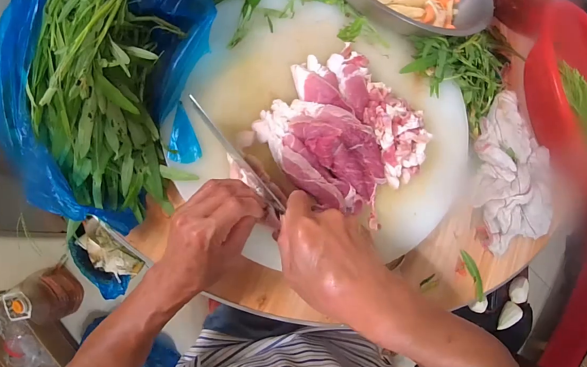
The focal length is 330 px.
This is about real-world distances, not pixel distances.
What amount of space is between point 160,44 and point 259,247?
294 millimetres

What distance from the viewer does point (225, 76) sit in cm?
39.9

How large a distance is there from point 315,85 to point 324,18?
5.14 inches

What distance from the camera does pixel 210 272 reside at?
0.315 metres

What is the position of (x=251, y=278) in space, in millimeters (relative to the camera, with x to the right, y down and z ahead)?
(-50, 120, 396)

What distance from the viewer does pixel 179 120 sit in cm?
38.2

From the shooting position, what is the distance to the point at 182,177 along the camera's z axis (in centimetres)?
36.8

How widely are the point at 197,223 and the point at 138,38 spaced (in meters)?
0.275

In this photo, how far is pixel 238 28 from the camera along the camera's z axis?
39.9 cm

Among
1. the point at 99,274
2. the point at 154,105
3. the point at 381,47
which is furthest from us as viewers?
the point at 99,274

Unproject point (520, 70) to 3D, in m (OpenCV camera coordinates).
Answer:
(0.464, -0.207, 0.510)

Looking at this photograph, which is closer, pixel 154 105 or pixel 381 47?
pixel 154 105

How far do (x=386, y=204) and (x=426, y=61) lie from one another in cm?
20.9

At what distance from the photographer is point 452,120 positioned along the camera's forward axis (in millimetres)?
430

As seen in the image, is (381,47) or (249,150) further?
(381,47)

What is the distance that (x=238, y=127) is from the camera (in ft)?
1.264

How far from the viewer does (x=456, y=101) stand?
0.434 m

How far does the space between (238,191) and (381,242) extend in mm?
186

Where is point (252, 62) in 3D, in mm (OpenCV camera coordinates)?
(-52, -158, 406)

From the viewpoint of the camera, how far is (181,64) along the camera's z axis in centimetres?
36.7

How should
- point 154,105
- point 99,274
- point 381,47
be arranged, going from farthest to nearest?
1. point 99,274
2. point 381,47
3. point 154,105

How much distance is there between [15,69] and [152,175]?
22.7 centimetres
